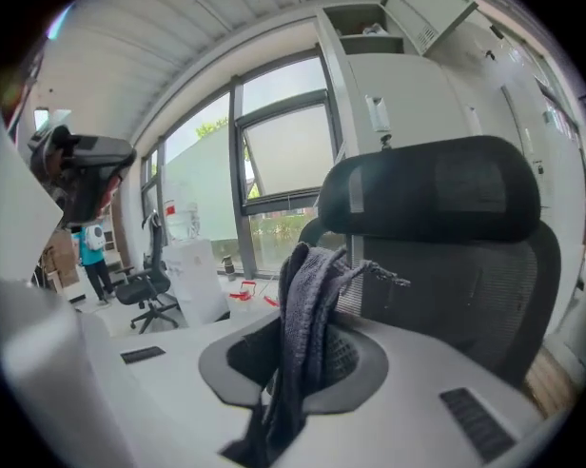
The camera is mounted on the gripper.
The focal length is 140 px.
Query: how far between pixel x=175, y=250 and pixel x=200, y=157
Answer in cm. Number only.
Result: 121
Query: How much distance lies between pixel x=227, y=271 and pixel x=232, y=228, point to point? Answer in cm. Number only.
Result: 44
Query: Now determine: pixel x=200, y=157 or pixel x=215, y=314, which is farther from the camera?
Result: pixel x=200, y=157
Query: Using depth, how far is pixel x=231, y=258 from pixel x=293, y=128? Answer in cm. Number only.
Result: 142
